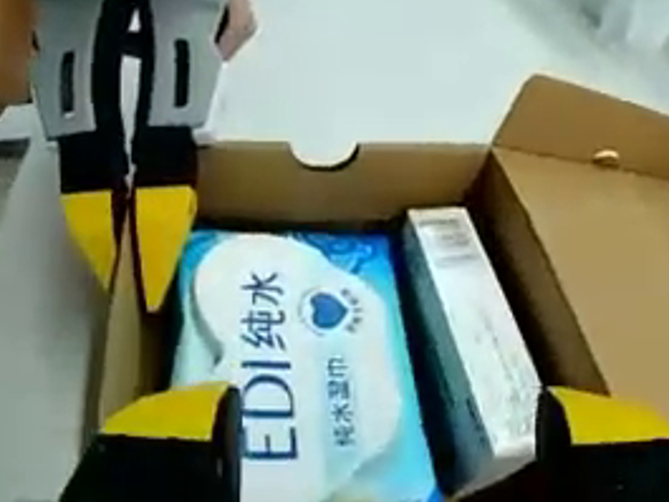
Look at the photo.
Tell me the distance from the viewpoint to pixel (326, 6). No need to be exact.
Answer:
52 centimetres.
Tell me the distance from the viewpoint to pixel (84, 432). No need to be exact.
Answer:
21 centimetres.
Quick one: depth of pixel (319, 298)? No need to be exact.
Answer:
20 centimetres.
